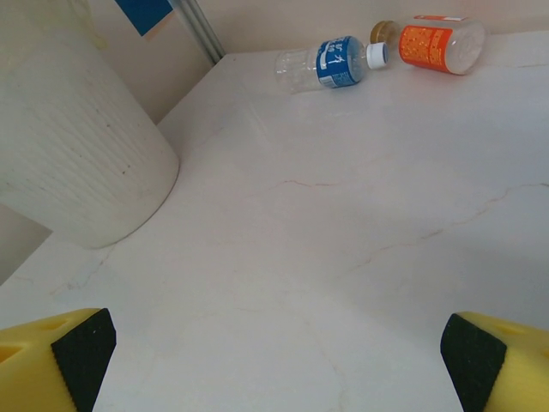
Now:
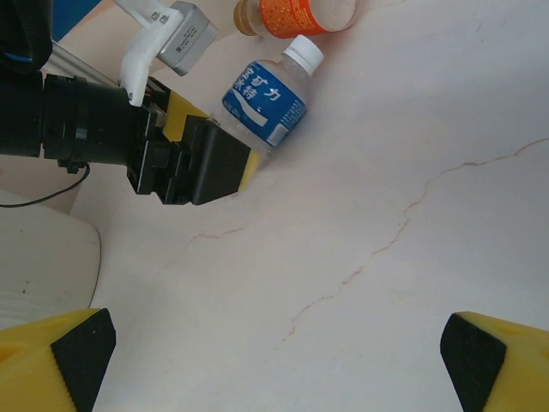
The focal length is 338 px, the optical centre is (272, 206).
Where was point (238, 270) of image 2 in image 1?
[325, 212]
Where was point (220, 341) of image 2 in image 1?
[297, 257]
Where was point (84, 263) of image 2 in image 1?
[166, 174]
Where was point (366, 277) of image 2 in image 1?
[443, 238]
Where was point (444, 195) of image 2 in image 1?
[520, 199]
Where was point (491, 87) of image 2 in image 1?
out of view
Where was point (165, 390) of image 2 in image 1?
[231, 283]
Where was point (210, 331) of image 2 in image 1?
[288, 249]
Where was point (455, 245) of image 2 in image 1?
[521, 232]
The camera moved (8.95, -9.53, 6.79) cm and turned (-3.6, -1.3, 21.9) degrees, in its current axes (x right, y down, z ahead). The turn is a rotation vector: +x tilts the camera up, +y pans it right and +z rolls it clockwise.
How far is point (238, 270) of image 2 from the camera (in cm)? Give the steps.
In image 1: (325, 212)
Lens distortion: small
Without the rotation = (325, 212) rotated by (3.6, 1.3, -21.9) degrees = (327, 169)
Disparity in y = 169 - 270 = -101 px
Pixels from centre = 169 - 206 = -37 px
Depth = (focal length * move down - pixels from centre * move ahead) / disparity = (338 * (-9.53) - (-37) * 6.79) / (-101) = (-3221.14 - (-251.23)) / (-101) = -2969.91 / (-101) = 29.4 cm
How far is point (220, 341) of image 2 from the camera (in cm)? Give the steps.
In image 1: (297, 257)
Lens distortion: small
Without the rotation = (297, 257) rotated by (3.6, 1.3, -21.9) degrees = (318, 222)
Disparity in y = 222 - 341 = -119 px
Pixels from centre = 222 - 206 = 16 px
Depth = (focal length * move down - pixels from centre * move ahead) / disparity = (338 * (-9.53) - 16 * 6.79) / (-119) = (-3221.14 - 108.64) / (-119) = -3329.78 / (-119) = 28.0 cm
